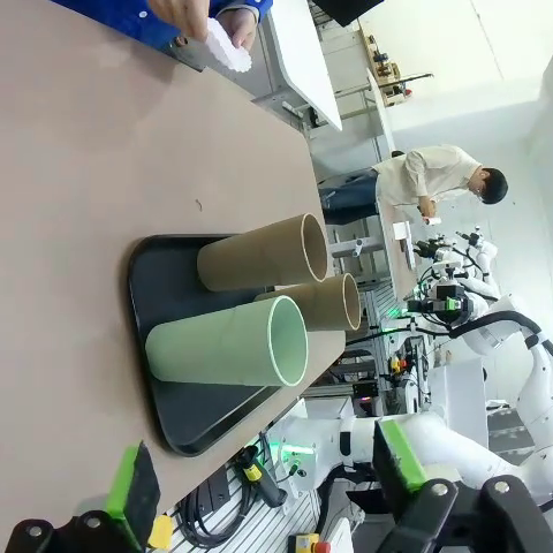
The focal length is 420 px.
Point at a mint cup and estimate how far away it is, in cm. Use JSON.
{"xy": [251, 345], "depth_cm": 36.2}
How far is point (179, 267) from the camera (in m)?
0.511
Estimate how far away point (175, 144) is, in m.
0.544
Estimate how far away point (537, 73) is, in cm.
338.8
